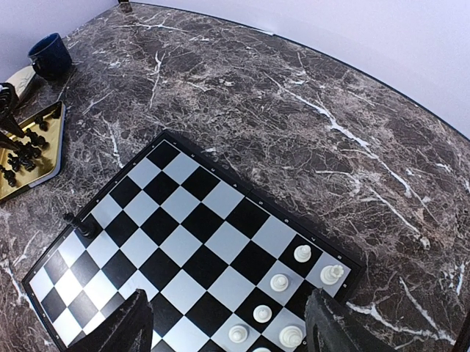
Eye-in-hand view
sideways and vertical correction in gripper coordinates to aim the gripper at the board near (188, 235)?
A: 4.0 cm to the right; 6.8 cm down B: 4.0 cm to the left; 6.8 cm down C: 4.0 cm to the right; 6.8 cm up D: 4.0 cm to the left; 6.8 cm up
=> B: 4.0 cm to the left; 6.8 cm down
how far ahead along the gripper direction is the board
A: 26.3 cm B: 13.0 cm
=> B: 13.0 cm
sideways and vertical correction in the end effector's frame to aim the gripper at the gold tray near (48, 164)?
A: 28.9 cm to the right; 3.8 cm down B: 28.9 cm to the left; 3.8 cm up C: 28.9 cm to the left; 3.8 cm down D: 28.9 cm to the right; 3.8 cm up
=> C: 28.9 cm to the left; 3.8 cm down
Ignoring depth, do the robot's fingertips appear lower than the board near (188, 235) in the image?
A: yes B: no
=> A: yes
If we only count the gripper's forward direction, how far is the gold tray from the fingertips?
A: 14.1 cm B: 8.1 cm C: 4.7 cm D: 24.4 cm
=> D: 24.4 cm
